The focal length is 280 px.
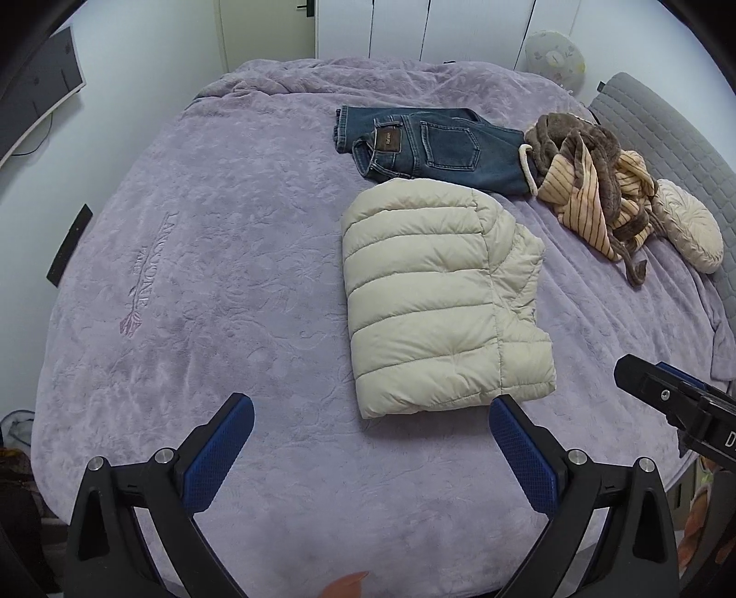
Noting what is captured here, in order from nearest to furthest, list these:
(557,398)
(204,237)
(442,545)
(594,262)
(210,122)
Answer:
1. (442,545)
2. (557,398)
3. (204,237)
4. (594,262)
5. (210,122)

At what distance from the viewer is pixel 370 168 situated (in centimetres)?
47.5

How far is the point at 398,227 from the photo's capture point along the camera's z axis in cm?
31.0

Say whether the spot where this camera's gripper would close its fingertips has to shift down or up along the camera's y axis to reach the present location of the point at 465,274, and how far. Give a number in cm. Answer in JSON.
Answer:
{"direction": "up", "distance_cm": 7.7}

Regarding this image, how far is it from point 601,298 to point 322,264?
20.60 inches

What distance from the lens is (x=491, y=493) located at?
0.887 feet

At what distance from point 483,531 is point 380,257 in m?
0.350

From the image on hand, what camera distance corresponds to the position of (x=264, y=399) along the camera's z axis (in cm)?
30.7

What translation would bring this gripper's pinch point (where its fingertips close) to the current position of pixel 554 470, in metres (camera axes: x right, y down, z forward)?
(0.052, 0.010, -0.072)

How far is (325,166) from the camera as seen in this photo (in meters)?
0.508

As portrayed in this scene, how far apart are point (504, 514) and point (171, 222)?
701 millimetres

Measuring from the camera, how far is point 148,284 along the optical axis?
1.171 ft

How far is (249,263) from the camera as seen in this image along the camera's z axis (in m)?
0.386

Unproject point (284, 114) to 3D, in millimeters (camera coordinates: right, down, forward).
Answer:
(-238, -552, 618)

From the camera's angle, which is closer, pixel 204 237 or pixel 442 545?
pixel 442 545

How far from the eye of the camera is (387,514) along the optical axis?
25.5 centimetres

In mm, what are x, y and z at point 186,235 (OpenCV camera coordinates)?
(-321, -136, 404)

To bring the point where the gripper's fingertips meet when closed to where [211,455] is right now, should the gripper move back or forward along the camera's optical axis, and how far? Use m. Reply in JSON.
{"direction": "back", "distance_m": 0.060}

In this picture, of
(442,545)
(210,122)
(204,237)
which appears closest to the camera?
(442,545)

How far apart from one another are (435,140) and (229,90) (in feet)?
2.437

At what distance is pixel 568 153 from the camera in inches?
17.89

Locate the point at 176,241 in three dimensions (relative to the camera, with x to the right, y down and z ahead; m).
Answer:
(-0.336, -0.126, 0.397)

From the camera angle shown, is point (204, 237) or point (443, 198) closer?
point (443, 198)

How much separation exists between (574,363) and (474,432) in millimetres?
196

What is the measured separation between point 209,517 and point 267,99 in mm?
1005

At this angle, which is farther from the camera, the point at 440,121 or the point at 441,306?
the point at 440,121

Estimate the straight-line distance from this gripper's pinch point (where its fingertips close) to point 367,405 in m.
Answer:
0.144
